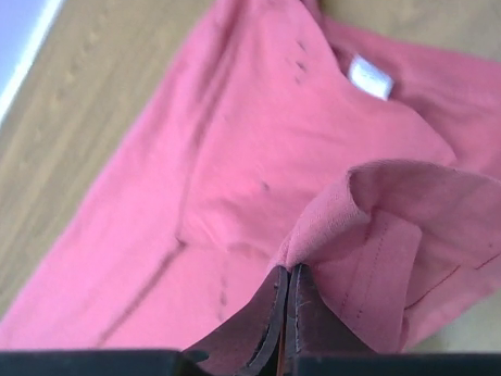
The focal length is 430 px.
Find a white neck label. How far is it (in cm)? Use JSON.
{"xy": [371, 75], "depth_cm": 25.6}
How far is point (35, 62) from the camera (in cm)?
46.9
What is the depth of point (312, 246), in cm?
13.9
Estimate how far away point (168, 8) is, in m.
0.366
